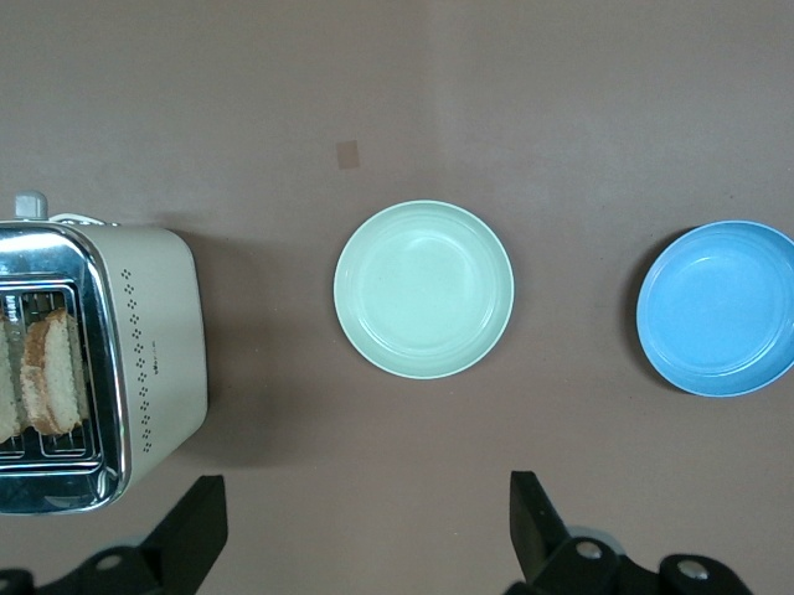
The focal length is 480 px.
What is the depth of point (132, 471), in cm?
41.4
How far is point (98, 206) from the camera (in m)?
0.554
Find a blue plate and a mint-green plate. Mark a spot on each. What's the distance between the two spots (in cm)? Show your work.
Blue plate: at (717, 308), depth ≈ 54.2 cm
Mint-green plate: at (424, 290), depth ≈ 55.2 cm
Difference across the image ≈ 33.4 cm
Depth difference = 55.2 − 54.2 = 1.0 cm
Straight-line distance = √(difference across the image² + depth difference²) = √(33.4² + 1.0²) = 33.4 cm
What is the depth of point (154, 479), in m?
0.598
